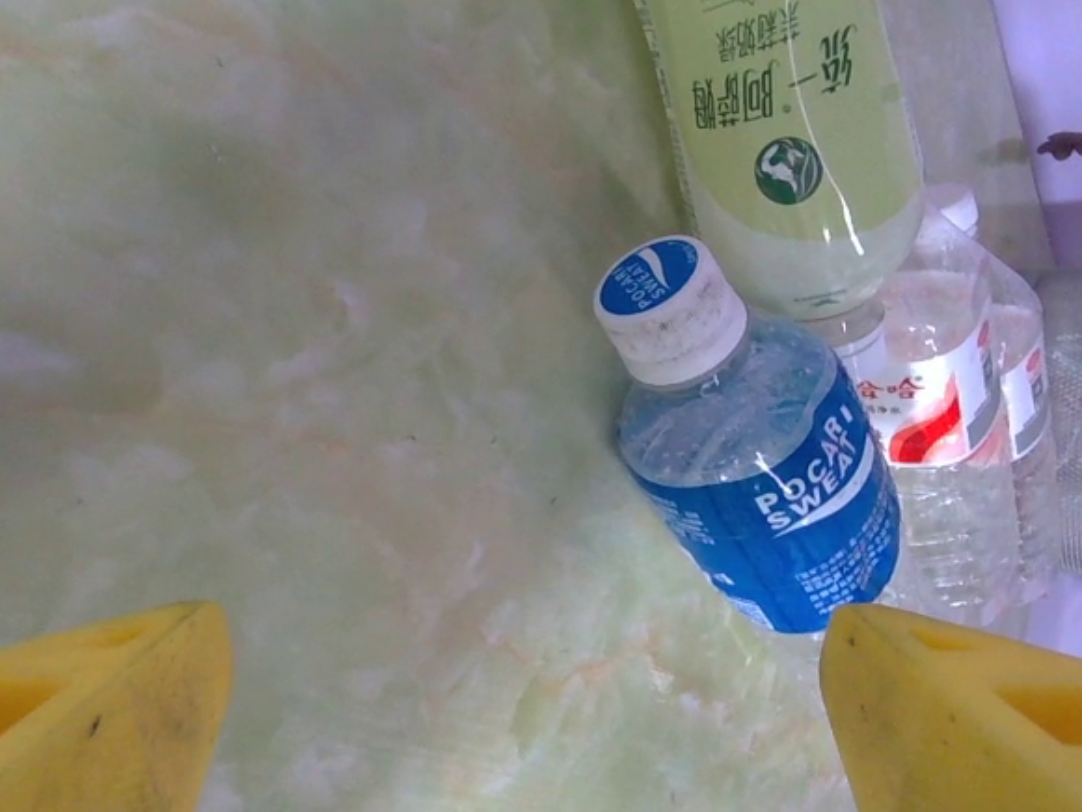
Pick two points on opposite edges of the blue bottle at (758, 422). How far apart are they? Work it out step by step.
Physical span ≈ 5.7 cm
Edges: (649, 497), (841, 366)
Span in the image = √((841 - 649)² + (497 - 366)²) = 232 px
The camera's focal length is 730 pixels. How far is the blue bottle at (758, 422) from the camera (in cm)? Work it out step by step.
Depth = focal length × physical span / span in the image = 730 × 5.7 / 232 = 17.9 cm
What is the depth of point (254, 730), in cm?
13.7
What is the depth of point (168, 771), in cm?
8.0
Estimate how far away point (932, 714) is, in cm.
7.0
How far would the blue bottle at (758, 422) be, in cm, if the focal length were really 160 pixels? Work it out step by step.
Depth = focal length × physical span / span in the image = 160 × 5.7 / 232 = 3.9 cm
